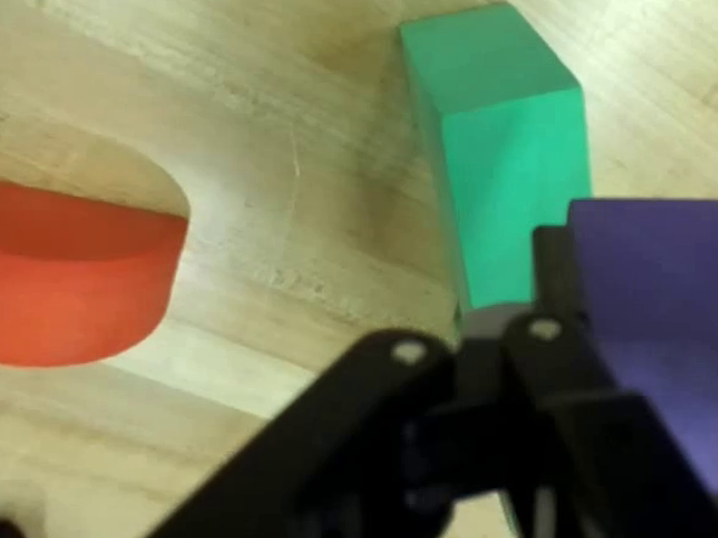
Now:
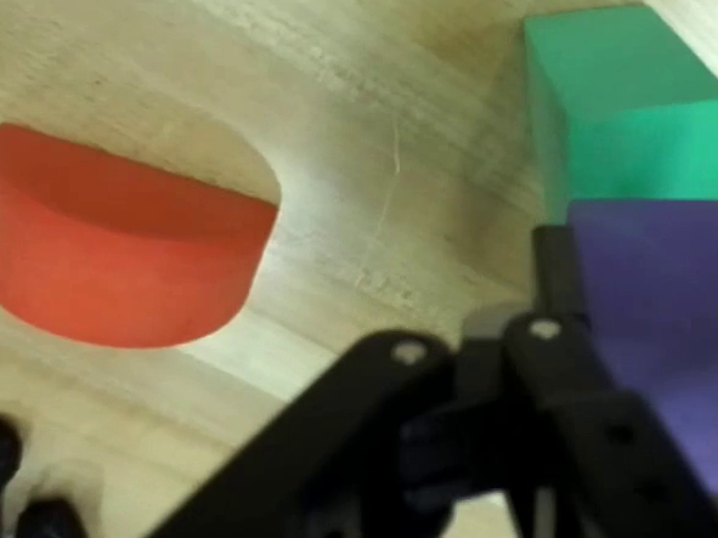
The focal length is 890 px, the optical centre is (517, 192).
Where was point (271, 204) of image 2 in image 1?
[181, 217]
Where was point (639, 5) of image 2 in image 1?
[503, 4]
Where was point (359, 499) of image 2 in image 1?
on the gripper
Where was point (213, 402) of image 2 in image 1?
[145, 410]
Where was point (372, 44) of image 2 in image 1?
[262, 60]
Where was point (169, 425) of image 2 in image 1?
[104, 436]
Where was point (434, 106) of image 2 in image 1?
[326, 112]
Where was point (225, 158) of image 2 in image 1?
[133, 179]
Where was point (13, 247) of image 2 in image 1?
out of view
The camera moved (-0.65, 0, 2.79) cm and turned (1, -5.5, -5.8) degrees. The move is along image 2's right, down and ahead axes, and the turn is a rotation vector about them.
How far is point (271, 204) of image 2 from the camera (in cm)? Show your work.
In image 1: (181, 217)
Lens distortion: small
With the camera's turn undone = (181, 217) rotated by (-1, 5.5, 5.8) degrees = (274, 203)
Shift in x = 274 - 271 = 3 px, too small to triangulate
Depth ≈ 27.4 cm
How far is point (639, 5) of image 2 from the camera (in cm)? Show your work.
In image 1: (503, 4)
Lens distortion: small
With the camera's turn undone = (503, 4) rotated by (-1, 5.5, 5.8) degrees = (607, 23)
Shift in x = 607 - 639 = -32 px
Pixels from centre = 607 - 517 = 90 px
Depth = (focal length * move right - pixels from centre * move ahead) / shift = (890 * (-0.65) - 90 * 2.79) / (-32) = (-578.5 - 251.1) / (-32) = -829.6 / (-32) = 25.9 cm
